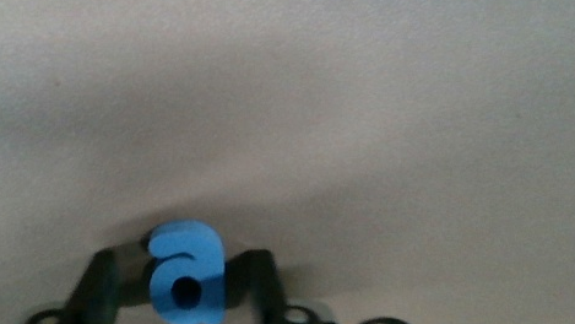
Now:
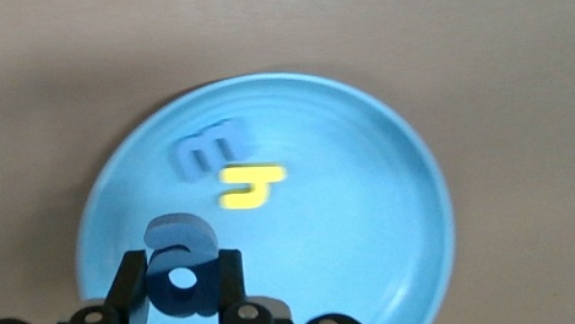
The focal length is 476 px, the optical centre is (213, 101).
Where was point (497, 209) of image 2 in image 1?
out of view
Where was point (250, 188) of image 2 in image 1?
out of view
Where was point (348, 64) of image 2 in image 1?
out of view
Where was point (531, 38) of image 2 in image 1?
out of view
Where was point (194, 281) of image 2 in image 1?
moved
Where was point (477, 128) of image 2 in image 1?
out of view
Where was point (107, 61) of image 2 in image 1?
out of view
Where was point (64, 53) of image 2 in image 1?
out of view
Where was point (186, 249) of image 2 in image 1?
moved
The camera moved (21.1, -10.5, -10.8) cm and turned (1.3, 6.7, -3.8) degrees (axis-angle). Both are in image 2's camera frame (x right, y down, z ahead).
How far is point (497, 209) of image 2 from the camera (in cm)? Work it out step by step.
Match in image 1: out of view, so can't triangulate
Depth by eye ≈ 28.0 cm
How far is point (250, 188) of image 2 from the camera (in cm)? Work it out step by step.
Match in image 1: out of view, so can't triangulate
Depth by eye ≈ 25.7 cm
